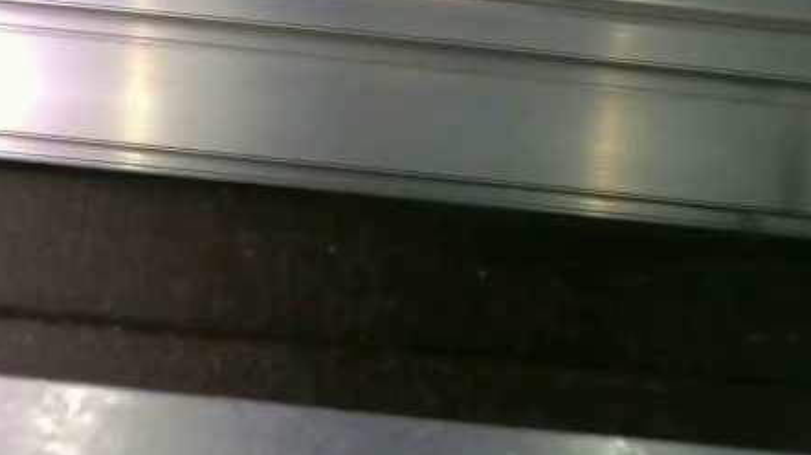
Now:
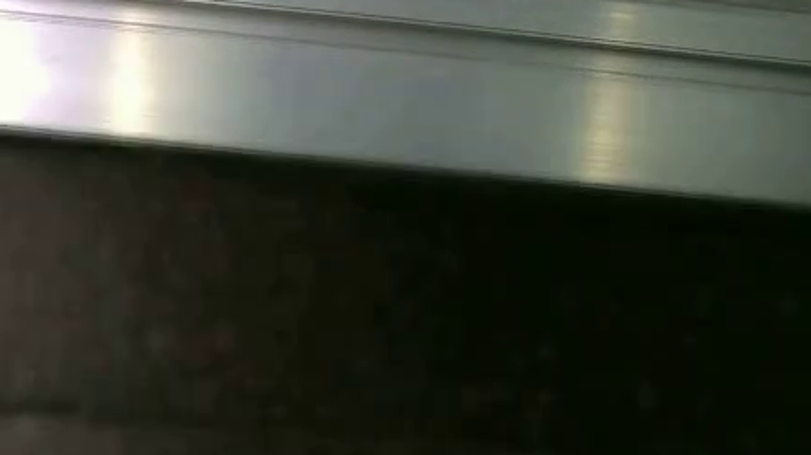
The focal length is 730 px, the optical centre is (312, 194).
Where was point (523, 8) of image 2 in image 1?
[525, 28]
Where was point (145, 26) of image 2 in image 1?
[159, 46]
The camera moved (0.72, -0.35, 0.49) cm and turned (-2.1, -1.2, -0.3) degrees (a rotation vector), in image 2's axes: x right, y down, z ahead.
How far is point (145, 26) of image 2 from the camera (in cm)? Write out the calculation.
Match in image 1: (159, 46)
Lens distortion: small
Without the rotation = (159, 46) rotated by (2.1, 1.2, 0.3) degrees = (175, 18)
Shift in x = 175 - 145 = 30 px
Pixels from centre = 175 - 312 = -137 px
Depth = (focal length * move right - pixels from centre * move ahead) / shift = (730 * 0.72 - (-137) * 0.49) / 30 = (525.6 - (-67.13)) / 30 = 592.73 / 30 = 19.8 cm
